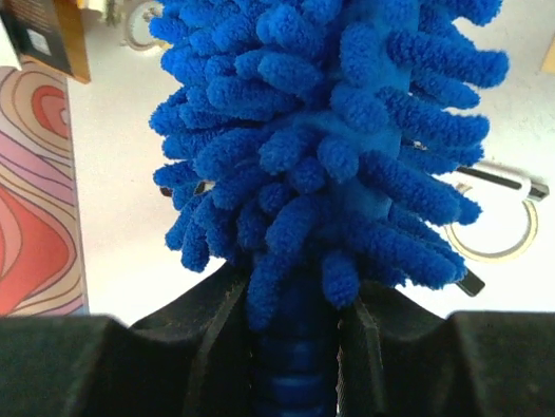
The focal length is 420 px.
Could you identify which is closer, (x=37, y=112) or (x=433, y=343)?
(x=433, y=343)

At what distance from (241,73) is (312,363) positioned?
7.5 cm

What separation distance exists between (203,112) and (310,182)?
0.04 meters

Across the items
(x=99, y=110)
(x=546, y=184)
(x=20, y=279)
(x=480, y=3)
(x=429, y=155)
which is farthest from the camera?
(x=99, y=110)

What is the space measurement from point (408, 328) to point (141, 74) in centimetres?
67.7

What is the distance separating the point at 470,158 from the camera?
0.360ft

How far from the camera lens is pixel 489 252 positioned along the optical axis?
43.1 centimetres

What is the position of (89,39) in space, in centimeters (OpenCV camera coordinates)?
(-32.4, -29.1, 71.7)

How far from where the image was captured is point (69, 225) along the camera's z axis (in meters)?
0.73

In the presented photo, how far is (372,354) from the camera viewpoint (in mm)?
67

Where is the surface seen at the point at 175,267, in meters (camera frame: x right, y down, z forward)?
(-0.141, 0.082, 0.589)

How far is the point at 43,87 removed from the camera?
75.5 cm

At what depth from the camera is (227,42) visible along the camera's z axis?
0.10 metres

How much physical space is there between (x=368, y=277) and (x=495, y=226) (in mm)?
389

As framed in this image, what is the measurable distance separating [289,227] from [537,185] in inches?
15.86

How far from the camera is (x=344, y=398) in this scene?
0.346ft

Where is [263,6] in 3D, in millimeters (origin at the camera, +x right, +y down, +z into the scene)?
(-4, -50, 102)

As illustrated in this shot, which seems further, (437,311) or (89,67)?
(89,67)

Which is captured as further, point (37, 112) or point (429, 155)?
point (37, 112)

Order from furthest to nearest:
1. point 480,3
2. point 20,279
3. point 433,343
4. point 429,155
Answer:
point 20,279
point 429,155
point 480,3
point 433,343

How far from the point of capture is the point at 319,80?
96 millimetres

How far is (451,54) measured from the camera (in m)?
0.09

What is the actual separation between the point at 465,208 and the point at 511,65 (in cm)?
43.8
